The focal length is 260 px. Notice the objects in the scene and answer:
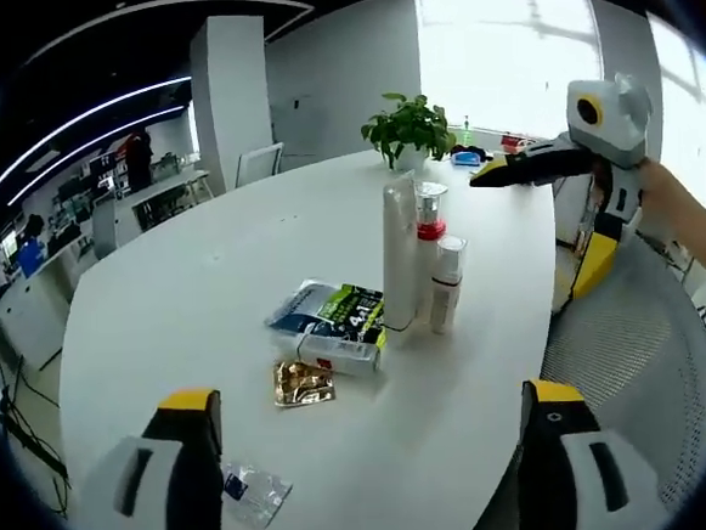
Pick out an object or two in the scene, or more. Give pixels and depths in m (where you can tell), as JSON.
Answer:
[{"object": "grey mesh chair", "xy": [628, 343]}, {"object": "potted plant", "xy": [407, 124], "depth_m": 0.848}, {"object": "gold foil sachet", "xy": [300, 384], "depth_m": 0.246}, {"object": "clear sachet", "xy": [254, 495]}, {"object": "blue-green packet", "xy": [331, 311], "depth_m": 0.335}, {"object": "white table", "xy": [190, 282], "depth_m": 0.429}]

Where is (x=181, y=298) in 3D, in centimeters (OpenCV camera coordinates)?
(-31.3, 5.9, 38.9)

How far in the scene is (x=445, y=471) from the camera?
155mm

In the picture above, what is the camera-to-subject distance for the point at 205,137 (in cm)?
226.7

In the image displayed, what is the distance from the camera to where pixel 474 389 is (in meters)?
0.218

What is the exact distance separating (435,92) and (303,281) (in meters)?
2.466

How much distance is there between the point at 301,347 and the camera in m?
0.256

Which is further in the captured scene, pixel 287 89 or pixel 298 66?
pixel 287 89

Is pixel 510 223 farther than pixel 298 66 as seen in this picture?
No

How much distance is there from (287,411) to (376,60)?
2969 mm

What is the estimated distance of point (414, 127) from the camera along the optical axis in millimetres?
847

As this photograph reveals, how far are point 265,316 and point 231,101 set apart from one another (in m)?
2.796

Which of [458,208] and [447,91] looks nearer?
[458,208]

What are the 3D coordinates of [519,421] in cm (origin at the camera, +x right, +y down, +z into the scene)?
(16.0, 15.2, 17.6)

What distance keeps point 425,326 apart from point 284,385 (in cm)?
18.0

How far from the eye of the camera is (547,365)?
219 millimetres

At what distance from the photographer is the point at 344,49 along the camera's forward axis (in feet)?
7.090

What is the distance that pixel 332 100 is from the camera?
2.600 metres
